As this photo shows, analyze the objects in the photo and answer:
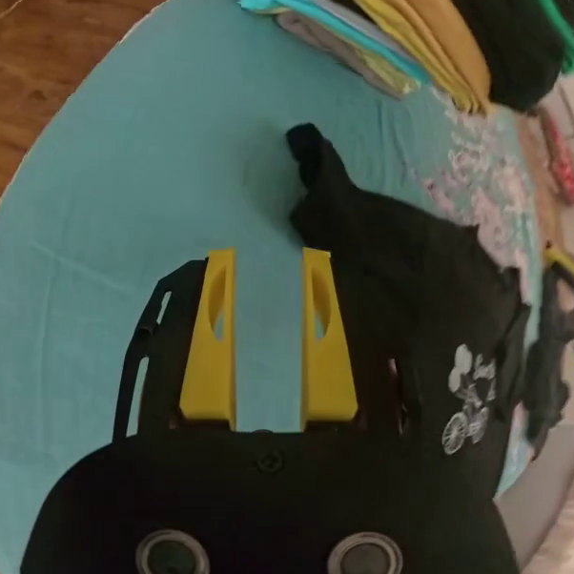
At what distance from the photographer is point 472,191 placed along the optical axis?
426 millimetres

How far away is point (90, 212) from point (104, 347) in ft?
0.312

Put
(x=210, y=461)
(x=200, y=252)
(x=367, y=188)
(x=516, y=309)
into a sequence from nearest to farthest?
(x=210, y=461)
(x=200, y=252)
(x=367, y=188)
(x=516, y=309)

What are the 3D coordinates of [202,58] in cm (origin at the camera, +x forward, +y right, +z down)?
(20.0, -8.5, -22.9)

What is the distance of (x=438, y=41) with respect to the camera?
0.173 m

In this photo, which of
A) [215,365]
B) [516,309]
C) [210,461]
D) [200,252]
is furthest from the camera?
[516,309]

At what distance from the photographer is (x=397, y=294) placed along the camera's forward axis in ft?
0.949

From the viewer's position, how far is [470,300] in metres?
0.366

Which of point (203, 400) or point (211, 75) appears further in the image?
point (211, 75)

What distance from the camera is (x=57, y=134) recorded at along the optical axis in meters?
0.138

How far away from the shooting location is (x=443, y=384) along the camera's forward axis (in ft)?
1.071

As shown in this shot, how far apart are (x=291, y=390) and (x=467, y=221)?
406 millimetres

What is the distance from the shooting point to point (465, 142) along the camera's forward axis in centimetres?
44.9

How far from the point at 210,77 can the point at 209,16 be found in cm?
11.7

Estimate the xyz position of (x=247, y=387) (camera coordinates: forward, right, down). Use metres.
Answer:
(0.203, -0.030, 0.079)

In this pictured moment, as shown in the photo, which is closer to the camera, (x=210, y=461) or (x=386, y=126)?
(x=210, y=461)

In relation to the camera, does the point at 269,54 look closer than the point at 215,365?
No

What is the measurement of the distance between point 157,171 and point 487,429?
25.98 inches

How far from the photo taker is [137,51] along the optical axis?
0.168m

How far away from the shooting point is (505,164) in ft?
1.932

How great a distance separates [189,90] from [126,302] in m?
0.195

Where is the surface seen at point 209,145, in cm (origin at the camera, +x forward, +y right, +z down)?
(20.0, -6.6, -11.8)

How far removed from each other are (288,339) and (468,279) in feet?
1.051
